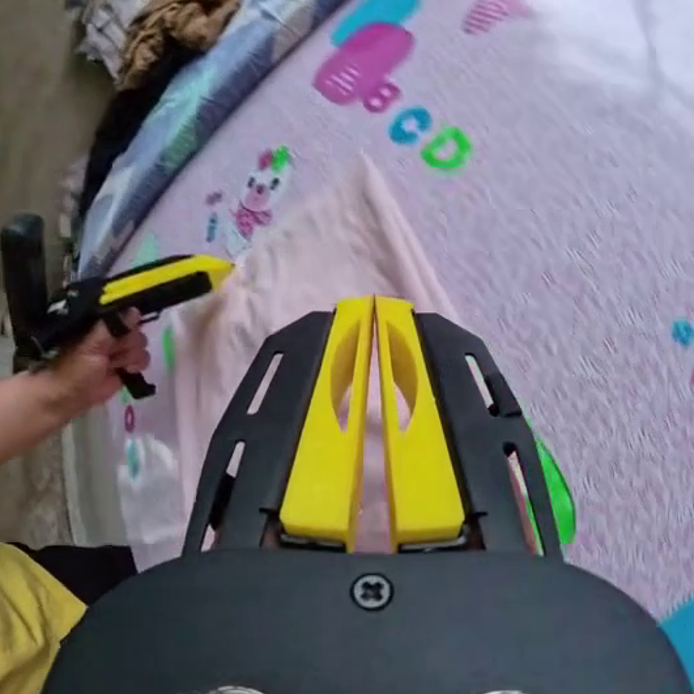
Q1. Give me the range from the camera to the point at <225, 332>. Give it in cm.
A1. 34.3 cm

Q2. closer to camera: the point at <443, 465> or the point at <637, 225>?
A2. the point at <443, 465>

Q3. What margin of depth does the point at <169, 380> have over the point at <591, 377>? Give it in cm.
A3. 24.7 cm

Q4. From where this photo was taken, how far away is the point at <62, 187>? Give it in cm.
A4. 188.8 cm

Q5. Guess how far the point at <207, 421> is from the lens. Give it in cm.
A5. 33.6 cm

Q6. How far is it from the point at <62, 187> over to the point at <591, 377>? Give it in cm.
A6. 287.1 cm

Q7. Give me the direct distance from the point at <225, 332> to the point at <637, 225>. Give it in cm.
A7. 34.3 cm

